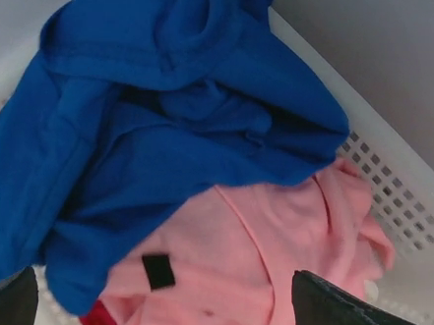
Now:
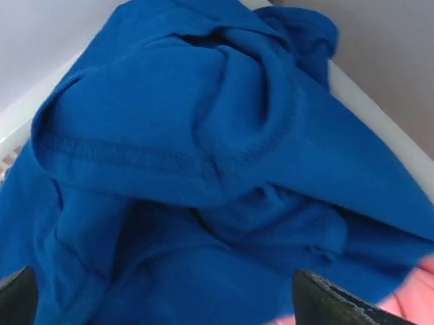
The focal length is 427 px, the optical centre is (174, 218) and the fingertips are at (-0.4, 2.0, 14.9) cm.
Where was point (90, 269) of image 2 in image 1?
[81, 135]
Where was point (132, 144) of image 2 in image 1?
[111, 42]
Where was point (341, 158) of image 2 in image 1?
[264, 65]
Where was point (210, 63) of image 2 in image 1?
out of view
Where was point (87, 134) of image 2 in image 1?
[79, 37]
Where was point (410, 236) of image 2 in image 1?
[321, 128]
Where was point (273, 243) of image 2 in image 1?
[215, 130]
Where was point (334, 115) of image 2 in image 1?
[265, 39]
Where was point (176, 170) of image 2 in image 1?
[142, 62]
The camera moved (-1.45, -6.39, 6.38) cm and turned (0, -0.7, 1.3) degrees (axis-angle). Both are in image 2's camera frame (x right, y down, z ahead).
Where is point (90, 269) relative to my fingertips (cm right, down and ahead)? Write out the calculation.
In image 1: (81, 135)
Lens distortion: small
Without the rotation = (81, 135) rotated by (0, 0.7, -1.3) degrees = (85, 137)
Parallax in y = 137 - 269 = -132 px
Pixels from centre = 137 - 218 = -81 px
Depth = (focal length * move down - pixels from centre * move ahead) / parallax = (427 * (-6.39) - (-81) * 6.38) / (-132) = (-2728.53 - (-516.78)) / (-132) = -2211.75 / (-132) = 16.8 cm
Right of the camera = (x - centre x) * depth / focal length = (90 - 174) * 16.8 / 427 = -3.3 cm
Down from the camera = (y - centre y) * depth / focal length = (269 - 218) * 16.8 / 427 = 2.0 cm
From the fingertips = (right, down, depth) - fingertips = (-3.3, 2.0, 16.8) - (-0.4, 2.0, 14.9) = (-2.9, 0.0, 1.9) cm
Would the fingertips close on that exact spot? maybe
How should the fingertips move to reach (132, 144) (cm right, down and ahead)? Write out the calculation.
In image 1: (111, 42)
Lens distortion: small
Without the rotation = (111, 42) rotated by (0, 0.7, -1.3) degrees = (112, 44)
Parallax in y = 44 - 144 = -100 px
Pixels from centre = 44 - 218 = -174 px
Depth = (focal length * move down - pixels from centre * move ahead) / parallax = (427 * (-6.39) - (-174) * 6.38) / (-100) = (-2728.53 - (-1110.12)) / (-100) = -1618.41 / (-100) = 16.2 cm
Right of the camera = (x - centre x) * depth / focal length = (132 - 174) * 16.2 / 427 = -1.6 cm
Down from the camera = (y - centre y) * depth / focal length = (144 - 218) * 16.2 / 427 = -2.8 cm
From the fingertips = (right, down, depth) - fingertips = (-1.6, -2.8, 16.2) - (-0.4, 2.0, 14.9) = (-1.2, -4.8, 1.3) cm
Would the fingertips close on that exact spot? no
